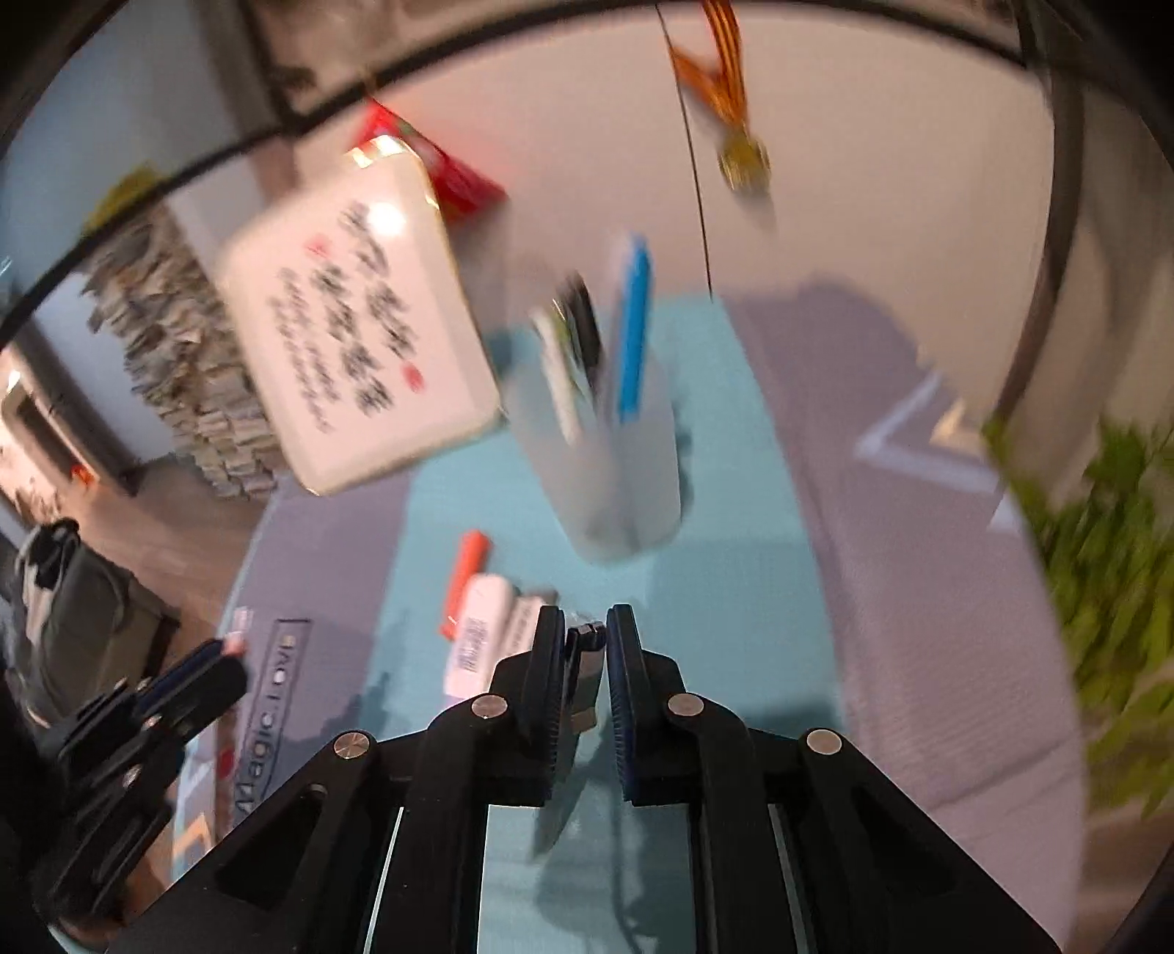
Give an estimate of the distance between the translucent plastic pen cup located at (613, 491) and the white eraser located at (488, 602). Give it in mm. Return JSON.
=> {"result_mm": 86}
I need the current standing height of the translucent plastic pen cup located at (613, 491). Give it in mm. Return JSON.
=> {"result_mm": 95}
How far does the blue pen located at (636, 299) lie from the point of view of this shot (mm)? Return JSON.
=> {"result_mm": 178}
